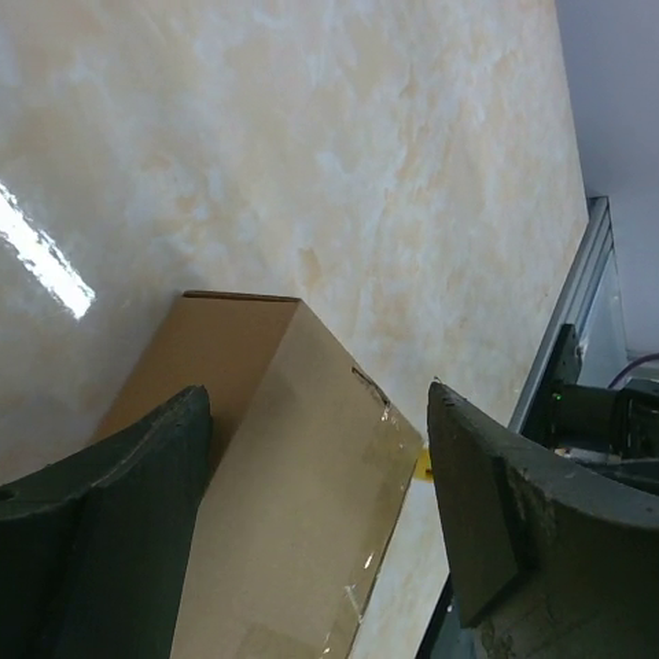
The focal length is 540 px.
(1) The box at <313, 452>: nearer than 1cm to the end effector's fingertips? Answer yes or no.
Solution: No.
